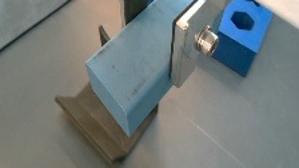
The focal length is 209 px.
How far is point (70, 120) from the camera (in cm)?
33.8
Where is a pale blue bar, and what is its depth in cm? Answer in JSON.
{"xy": [135, 71], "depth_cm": 12.6}
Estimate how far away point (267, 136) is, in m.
0.331
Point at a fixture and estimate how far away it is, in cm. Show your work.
Location: (98, 131)
Endpoints: (66, 96), (136, 143)
Span in the image = √((136 - 66)² + (143 - 96)²) = 84 px
Actual span ≈ 12.6 cm
Depth = focal length × actual span / span in the image = 209 × 12.6 / 84 = 31.4 cm
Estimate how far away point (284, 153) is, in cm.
31.8
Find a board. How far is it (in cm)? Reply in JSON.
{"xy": [242, 35], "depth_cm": 36.5}
